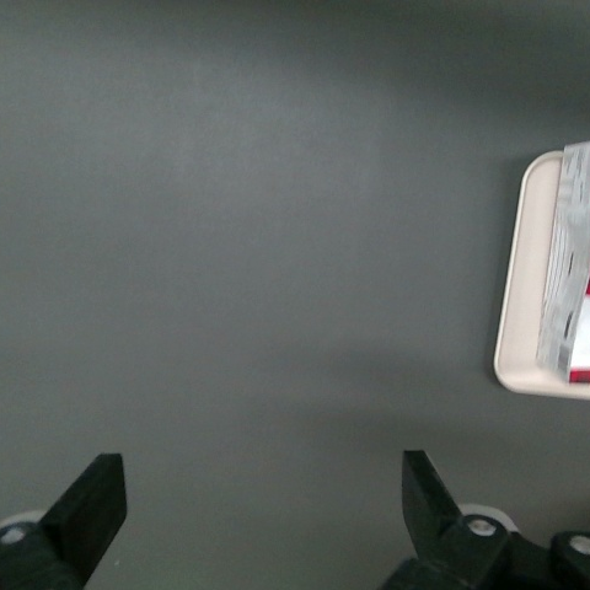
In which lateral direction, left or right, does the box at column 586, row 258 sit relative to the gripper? Right.
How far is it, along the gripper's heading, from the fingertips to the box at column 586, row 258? Around 316 mm.
